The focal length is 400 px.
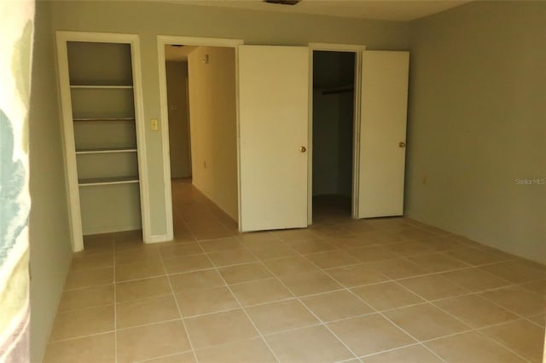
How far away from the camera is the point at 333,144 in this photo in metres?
6.48

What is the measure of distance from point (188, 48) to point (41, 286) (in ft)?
16.0

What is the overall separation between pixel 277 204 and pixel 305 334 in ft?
7.30

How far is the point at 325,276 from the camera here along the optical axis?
10.4 feet

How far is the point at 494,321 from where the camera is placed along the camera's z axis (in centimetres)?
245

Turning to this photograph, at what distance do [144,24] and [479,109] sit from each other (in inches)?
132

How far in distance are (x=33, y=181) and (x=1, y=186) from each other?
173 centimetres

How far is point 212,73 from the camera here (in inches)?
217

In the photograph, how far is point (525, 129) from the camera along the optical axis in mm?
3467

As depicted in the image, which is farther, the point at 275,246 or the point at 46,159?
the point at 275,246

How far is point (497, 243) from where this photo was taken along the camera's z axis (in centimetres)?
380

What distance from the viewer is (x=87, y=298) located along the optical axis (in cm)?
283

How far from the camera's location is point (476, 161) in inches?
156

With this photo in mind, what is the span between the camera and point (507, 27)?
11.7 ft

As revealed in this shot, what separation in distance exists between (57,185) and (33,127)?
3.56 feet

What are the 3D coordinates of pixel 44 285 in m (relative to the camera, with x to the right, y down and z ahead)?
(-1.30, 0.59, 2.26)

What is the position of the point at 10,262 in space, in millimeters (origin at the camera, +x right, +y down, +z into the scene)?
(-394, 122, 598)

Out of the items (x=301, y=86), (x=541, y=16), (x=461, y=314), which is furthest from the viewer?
(x=301, y=86)

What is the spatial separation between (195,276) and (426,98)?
3272mm

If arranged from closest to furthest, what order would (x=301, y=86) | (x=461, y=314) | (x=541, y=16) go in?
1. (x=461, y=314)
2. (x=541, y=16)
3. (x=301, y=86)

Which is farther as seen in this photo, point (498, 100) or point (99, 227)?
point (99, 227)

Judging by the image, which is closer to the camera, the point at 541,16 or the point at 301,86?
the point at 541,16

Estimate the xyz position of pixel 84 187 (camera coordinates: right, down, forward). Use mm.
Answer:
(-2078, 71, 4395)
